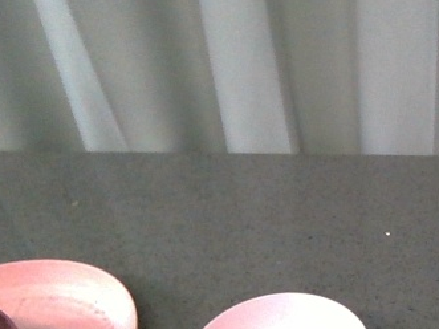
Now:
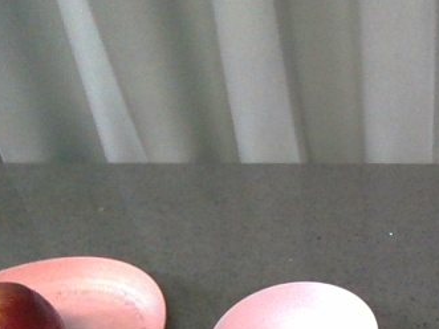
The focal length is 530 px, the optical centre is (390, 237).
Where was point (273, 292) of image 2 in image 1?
[257, 304]
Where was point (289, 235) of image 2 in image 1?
[278, 234]
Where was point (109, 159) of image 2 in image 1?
[86, 148]
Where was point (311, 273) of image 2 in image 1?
[300, 278]
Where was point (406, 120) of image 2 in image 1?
[405, 109]
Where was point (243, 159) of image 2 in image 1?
[231, 149]
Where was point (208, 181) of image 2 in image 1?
[193, 172]
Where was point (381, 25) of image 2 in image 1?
[379, 6]
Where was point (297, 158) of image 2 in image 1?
[289, 148]
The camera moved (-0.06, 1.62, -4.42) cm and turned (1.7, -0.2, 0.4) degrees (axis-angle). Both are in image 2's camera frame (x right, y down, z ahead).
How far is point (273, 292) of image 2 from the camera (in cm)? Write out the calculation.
Same point in image 1: (257, 304)
Lens distortion: small
With the camera's turn undone = (257, 304) rotated by (-1.7, 0.2, -0.4) degrees = (259, 321)
Shift in y = 321 - 292 = 29 px
Pixels from centre = 321 - 237 = 84 px
Depth = (focal length * move down - pixels from centre * move ahead) / shift = (530 * 1.62 - 84 * (-4.42)) / 29 = (858.6 - (-371.28)) / 29 = 1229.88 / 29 = 42.4 cm
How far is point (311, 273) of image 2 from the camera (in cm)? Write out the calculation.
Same point in image 1: (300, 278)
Lens distortion: small
With the camera's turn undone = (300, 278) rotated by (-1.7, 0.2, -0.4) degrees = (302, 294)
Shift in y = 294 - 273 = 21 px
Pixels from centre = 294 - 237 = 57 px
Depth = (focal length * move down - pixels from centre * move ahead) / shift = (530 * 1.62 - 57 * (-4.42)) / 21 = (858.6 - (-251.94)) / 21 = 1110.54 / 21 = 52.9 cm
